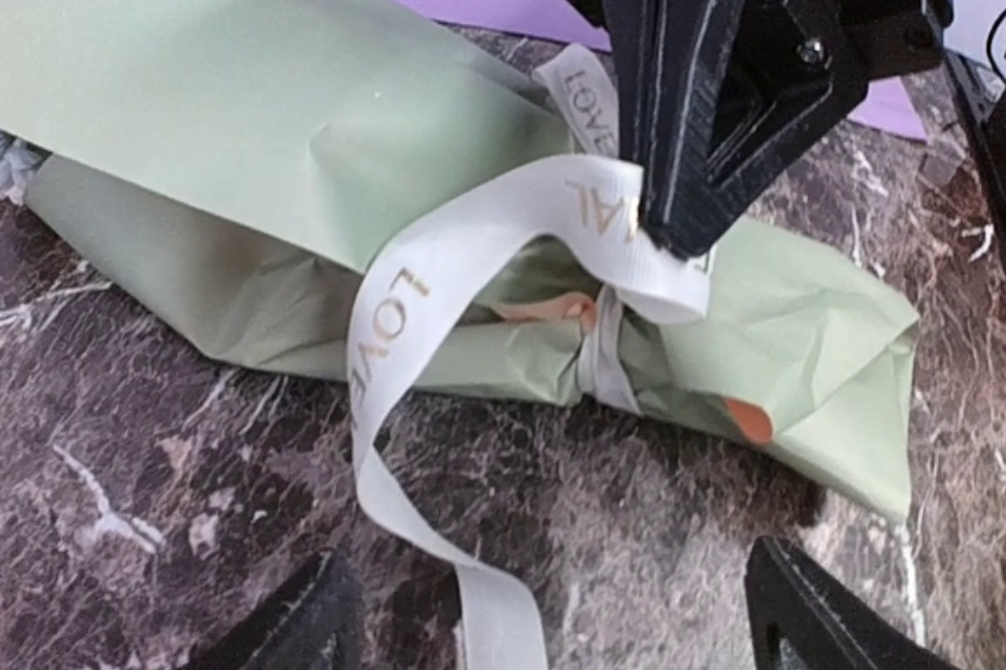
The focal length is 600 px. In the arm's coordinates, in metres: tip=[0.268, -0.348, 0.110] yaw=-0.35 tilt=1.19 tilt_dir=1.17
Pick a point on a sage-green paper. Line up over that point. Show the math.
Sage-green paper: pixel (249, 119)
Spot straight below the gripper: (517, 645)
Gap right in the picture ≈ -0.079 m
Gap up in the picture ≈ 0.095 m
Picture right, in the arm's axes = (cos(yaw), sin(yaw)) = (cos(-0.35), sin(-0.35)) = (0.939, -0.343)
Picture up, in the arm's axes = (-sin(yaw), cos(yaw)) = (0.343, 0.939)
Move = gap right × picture right + gap up × picture up = -0.079 × (0.939, -0.343) + 0.095 × (0.343, 0.939) = (-0.042, 0.116) m
Goal = tip + move = (0.268, -0.348) + (-0.042, 0.116) = (0.226, -0.232) m
Distance to move = √((-0.042)² + 0.116²) = 0.123 m
Lined up before the move (within 0.02 m)? 0.123 ≥ 0.02, so no
